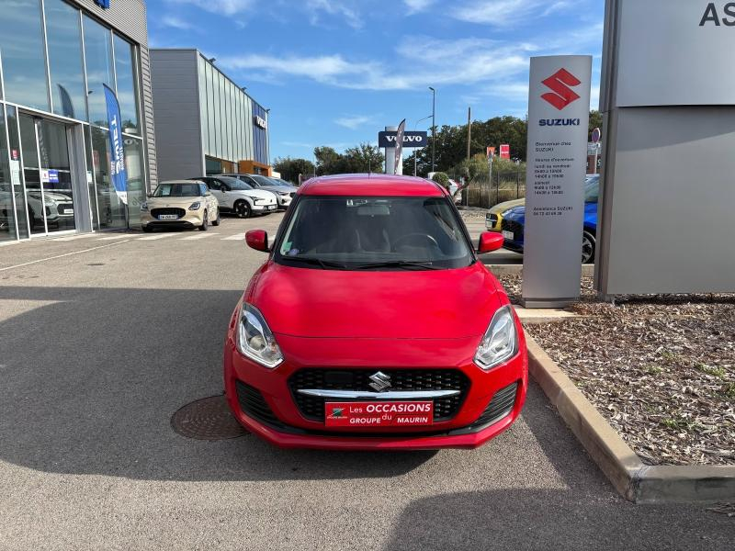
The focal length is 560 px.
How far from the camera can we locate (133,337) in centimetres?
561

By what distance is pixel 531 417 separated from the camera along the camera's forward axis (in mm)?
3842

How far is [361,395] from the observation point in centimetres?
284

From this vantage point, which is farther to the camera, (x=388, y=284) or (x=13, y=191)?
(x=13, y=191)

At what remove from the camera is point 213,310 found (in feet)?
21.8

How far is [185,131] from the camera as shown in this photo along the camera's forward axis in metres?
34.5

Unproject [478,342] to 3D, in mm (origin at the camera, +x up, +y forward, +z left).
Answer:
(-370, 3047, -607)

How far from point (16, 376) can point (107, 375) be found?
2.40 ft

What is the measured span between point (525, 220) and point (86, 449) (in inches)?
192

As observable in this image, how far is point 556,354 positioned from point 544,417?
1.16m

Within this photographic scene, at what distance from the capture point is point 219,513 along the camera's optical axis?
2730 millimetres

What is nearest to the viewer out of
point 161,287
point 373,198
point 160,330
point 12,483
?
point 12,483

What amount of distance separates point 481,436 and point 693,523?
41.4 inches

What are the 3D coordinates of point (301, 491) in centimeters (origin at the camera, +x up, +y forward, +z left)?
(-114, 293, 35)

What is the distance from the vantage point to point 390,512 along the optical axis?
2764 millimetres

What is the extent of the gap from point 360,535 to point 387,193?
266 centimetres

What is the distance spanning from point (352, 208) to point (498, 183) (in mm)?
26916

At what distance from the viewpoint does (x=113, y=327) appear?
5957 millimetres

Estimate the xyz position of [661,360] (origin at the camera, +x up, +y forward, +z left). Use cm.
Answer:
(-71, 462, -244)

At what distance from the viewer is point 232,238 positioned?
14.9 metres

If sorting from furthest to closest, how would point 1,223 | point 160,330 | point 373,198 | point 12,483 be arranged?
point 1,223, point 160,330, point 373,198, point 12,483

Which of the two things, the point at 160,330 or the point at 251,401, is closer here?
the point at 251,401

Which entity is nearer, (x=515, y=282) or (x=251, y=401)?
(x=251, y=401)
